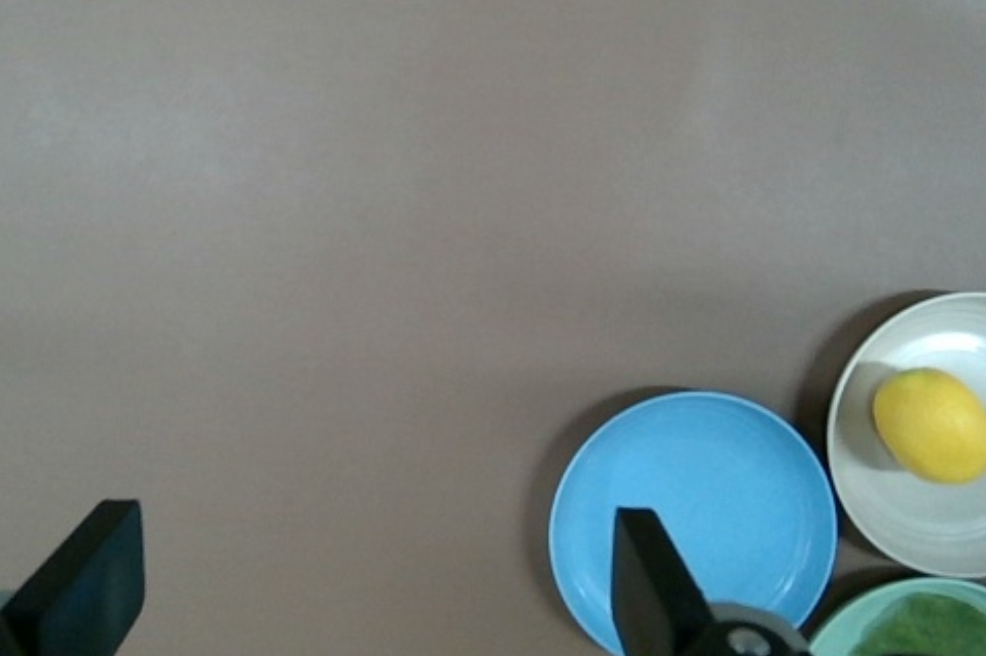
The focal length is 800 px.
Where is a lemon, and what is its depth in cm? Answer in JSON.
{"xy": [933, 428], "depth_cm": 49.9}
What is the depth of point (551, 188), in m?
0.559
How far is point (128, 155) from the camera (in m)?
0.554
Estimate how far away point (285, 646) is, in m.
0.564
